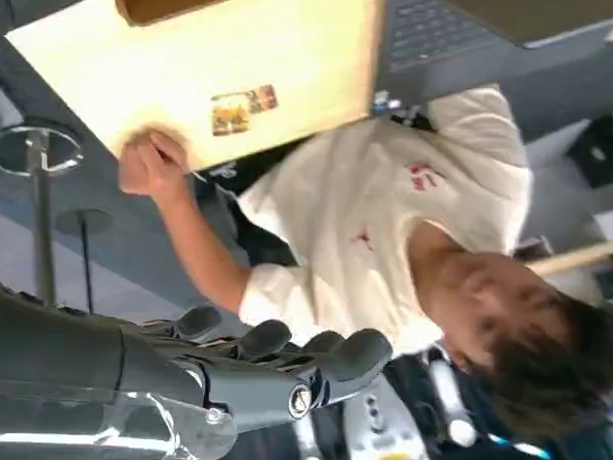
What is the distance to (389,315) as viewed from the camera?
0.78m

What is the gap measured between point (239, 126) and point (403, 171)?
1.087 ft

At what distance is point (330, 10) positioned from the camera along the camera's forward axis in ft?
1.69

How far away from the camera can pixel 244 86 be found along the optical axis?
1.912 ft

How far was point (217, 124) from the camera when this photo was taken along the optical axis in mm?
633

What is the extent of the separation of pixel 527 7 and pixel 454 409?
173.4 cm

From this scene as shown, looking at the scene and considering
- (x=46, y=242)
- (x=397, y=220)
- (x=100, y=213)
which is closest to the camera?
(x=397, y=220)

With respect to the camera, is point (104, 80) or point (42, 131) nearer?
point (104, 80)

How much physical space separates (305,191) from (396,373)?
1.24 meters

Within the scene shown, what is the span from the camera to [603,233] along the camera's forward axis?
2593 mm

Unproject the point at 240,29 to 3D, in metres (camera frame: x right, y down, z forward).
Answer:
(-0.074, -0.224, 0.496)

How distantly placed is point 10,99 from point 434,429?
6.344 feet

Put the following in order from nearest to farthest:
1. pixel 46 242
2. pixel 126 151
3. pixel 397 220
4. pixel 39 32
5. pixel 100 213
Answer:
pixel 39 32
pixel 126 151
pixel 397 220
pixel 46 242
pixel 100 213

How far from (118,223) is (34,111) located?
0.95 m

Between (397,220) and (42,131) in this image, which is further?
(42,131)

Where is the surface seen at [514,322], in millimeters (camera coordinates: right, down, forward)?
(278, 126, 638)

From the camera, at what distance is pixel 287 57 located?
561 mm

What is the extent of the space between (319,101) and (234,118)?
127 millimetres

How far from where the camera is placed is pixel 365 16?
1.765 feet

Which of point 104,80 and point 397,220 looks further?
point 397,220

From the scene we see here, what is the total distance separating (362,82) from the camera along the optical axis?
25.80 inches

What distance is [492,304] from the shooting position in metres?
0.66

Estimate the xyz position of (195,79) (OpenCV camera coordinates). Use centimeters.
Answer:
(-13.7, -18.5, 53.9)
